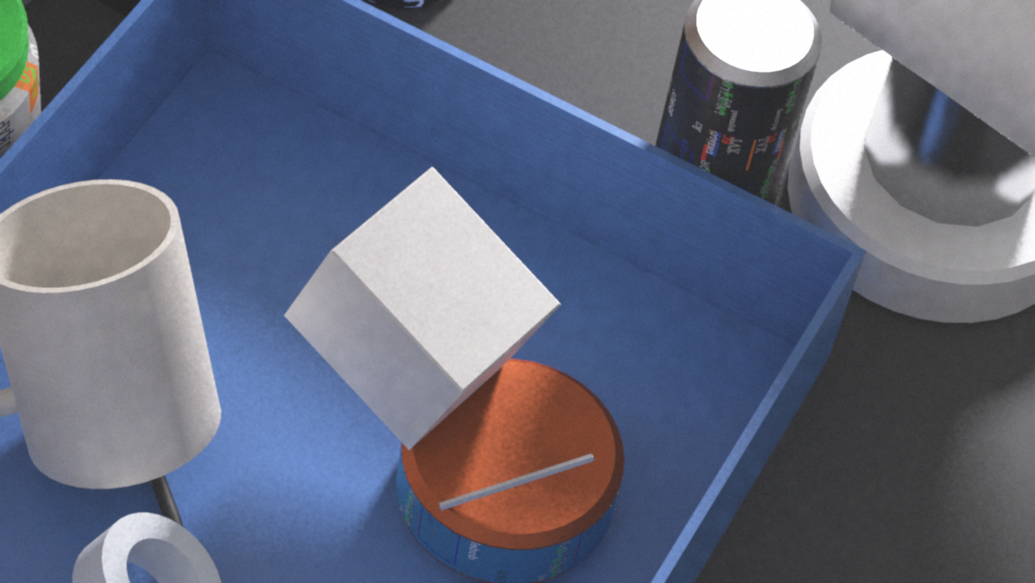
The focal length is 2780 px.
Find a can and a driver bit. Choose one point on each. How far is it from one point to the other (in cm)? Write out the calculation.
Can: at (741, 89), depth ≈ 104.9 cm
Driver bit: at (516, 482), depth ≈ 102.7 cm
Offset across the image ≈ 16.9 cm
Depth offset = 104.9 - 102.7 = 2.2 cm
Distance = sqrt(offset across the image^2 + depth offset^2) = sqrt(16.9^2 + 2.2^2) = 17.0 cm
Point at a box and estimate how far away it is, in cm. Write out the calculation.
Pixel: (420, 307)
Opposite edges: (342, 377), (495, 234)
Size in pixels = sqrt((495 - 342)^2 + (377 - 234)^2) = 209 px
Real size ≈ 8.2 cm
Distance from the camera = focal length * real size / size in pixels = 2780 * 8.2 / 209 = 109.1 cm
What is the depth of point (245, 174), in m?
1.16
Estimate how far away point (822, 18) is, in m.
1.25
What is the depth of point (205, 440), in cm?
103.7
